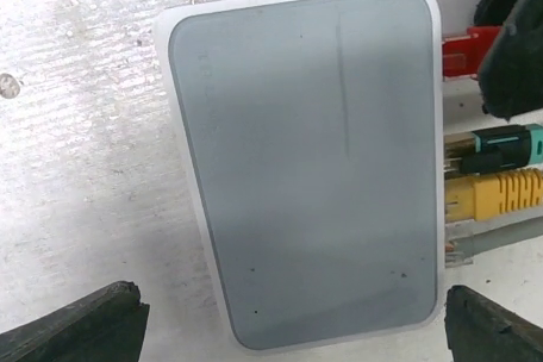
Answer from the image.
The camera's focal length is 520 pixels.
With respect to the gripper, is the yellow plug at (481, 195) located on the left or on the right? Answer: Right!
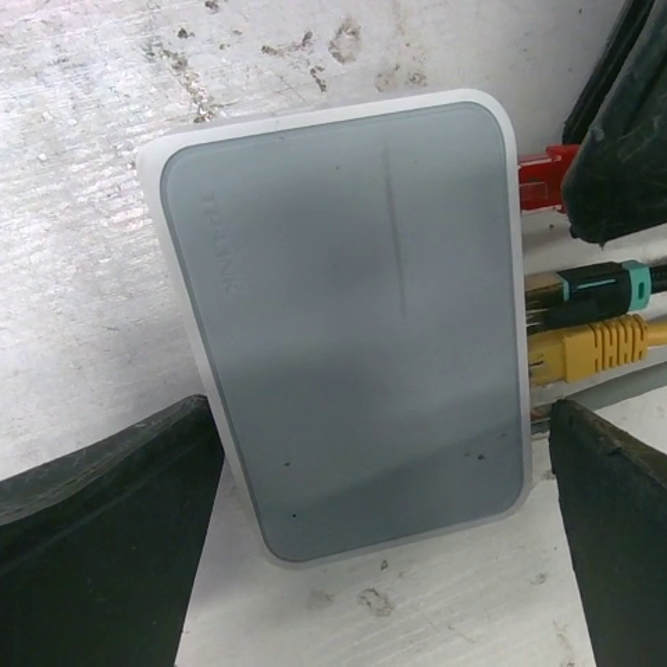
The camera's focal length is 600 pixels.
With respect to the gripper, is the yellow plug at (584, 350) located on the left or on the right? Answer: Right!
